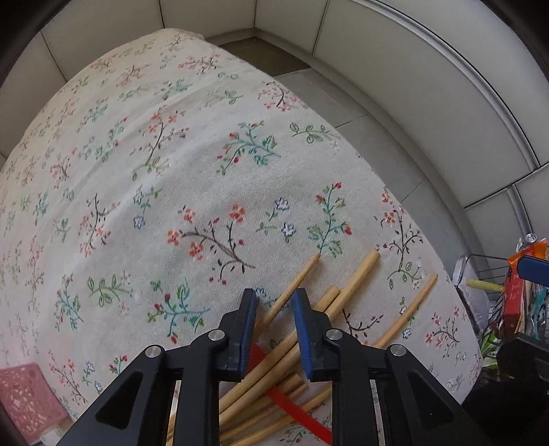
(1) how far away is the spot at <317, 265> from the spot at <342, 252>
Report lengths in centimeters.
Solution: ~2.0 centimeters
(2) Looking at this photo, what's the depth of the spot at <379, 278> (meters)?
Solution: ~0.140 meters
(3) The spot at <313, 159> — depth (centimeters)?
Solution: ~15.2 centimeters
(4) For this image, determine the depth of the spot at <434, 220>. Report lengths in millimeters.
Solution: ~540 millimeters
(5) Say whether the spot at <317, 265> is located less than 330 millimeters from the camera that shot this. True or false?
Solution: true
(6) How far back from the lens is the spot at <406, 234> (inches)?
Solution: ~5.9 inches
